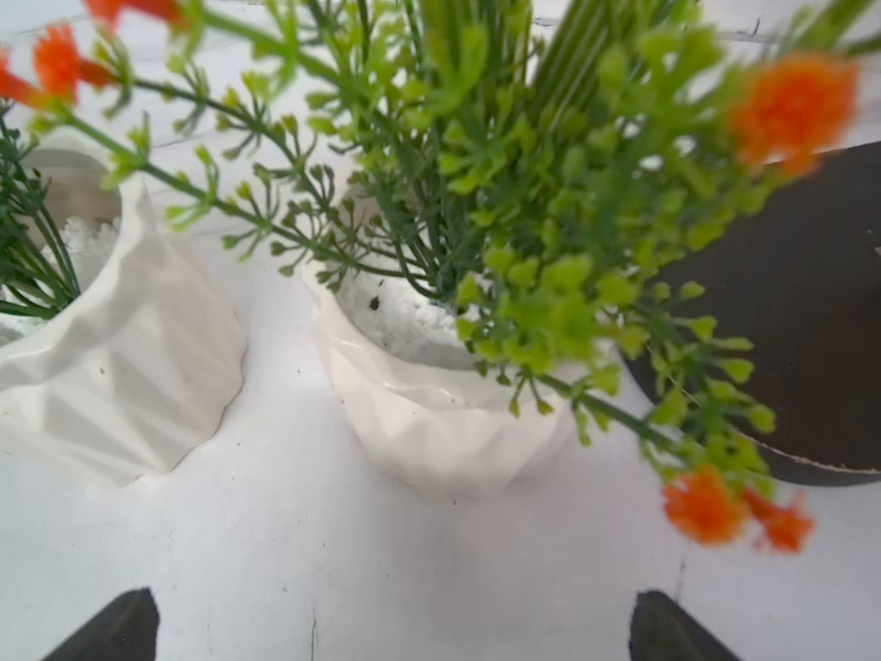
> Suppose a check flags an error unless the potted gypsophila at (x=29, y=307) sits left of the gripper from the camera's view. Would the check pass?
yes
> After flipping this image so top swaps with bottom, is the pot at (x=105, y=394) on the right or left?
left
